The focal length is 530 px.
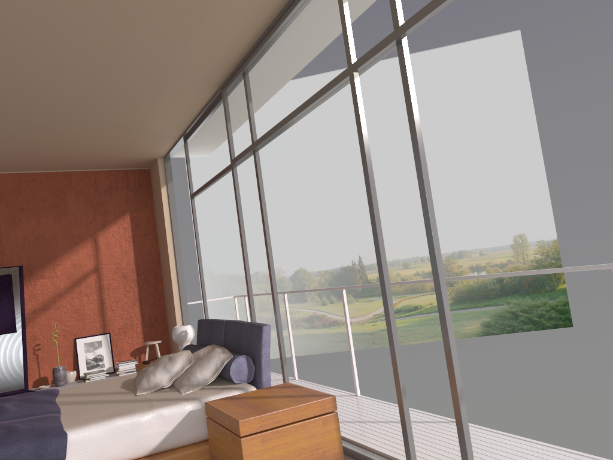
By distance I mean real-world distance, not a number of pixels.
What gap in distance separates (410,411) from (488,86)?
21.4 m

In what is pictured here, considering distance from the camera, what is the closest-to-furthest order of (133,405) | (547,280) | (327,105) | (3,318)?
(133,405) < (3,318) < (547,280) < (327,105)

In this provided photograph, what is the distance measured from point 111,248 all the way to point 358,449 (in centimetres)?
531

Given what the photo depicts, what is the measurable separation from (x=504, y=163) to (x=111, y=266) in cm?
1903

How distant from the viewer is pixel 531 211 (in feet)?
73.0

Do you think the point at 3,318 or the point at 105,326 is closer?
the point at 3,318

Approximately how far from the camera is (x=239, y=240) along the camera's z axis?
25.1m

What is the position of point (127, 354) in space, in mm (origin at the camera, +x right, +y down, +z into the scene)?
(-2535, 1765, 7506)

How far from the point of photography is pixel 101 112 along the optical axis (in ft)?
17.8

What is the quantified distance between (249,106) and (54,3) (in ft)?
5.74

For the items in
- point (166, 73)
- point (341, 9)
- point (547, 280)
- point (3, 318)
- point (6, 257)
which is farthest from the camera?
point (547, 280)

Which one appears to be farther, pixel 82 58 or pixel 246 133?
pixel 246 133

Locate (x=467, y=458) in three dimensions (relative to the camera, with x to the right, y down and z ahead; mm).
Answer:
(783, 1112, 2586)

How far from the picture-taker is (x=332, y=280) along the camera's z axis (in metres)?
24.0

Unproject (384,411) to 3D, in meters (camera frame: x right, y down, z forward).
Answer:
(0.63, 1.45, 4.25)

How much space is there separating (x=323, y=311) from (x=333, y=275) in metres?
1.71

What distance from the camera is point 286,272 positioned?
24.5 m

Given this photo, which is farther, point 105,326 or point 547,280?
point 547,280

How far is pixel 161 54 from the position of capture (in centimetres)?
429

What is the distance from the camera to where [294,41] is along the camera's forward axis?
439 cm

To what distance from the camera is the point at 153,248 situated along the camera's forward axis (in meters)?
7.87

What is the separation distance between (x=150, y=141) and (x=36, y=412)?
12.9 ft

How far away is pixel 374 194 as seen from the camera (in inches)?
121
